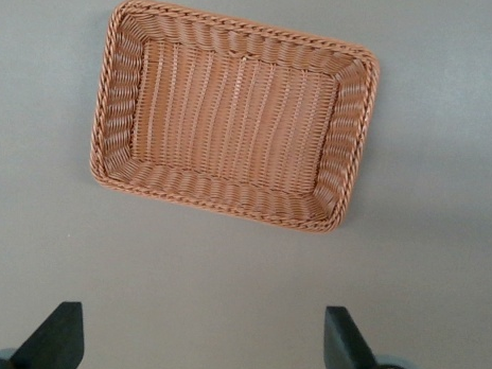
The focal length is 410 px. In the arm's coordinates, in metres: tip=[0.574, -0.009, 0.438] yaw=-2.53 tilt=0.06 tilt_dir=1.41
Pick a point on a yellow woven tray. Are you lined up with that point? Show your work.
Yellow woven tray: at (232, 116)
Spot straight below the gripper: (236, 176)
Error right in the picture ≈ -0.003 m
Error up in the picture ≈ 0.086 m
Picture right, in the arm's axes = (cos(yaw), sin(yaw)) = (cos(-2.53), sin(-2.53)) = (-0.819, -0.574)
Picture up, in the arm's axes = (-sin(yaw), cos(yaw)) = (0.574, -0.819)
Move = error right × picture right + error up × picture up = -0.003 × (-0.819, -0.574) + 0.086 × (0.574, -0.819) = (0.052, -0.069) m
Target = tip + move = (0.574, -0.009) + (0.052, -0.069) = (0.626, -0.078) m
Length of the move = √(0.052² + (-0.069)²) = 0.086 m
Lined up (within 0.02 m)? 0.086 ≥ 0.02, so no
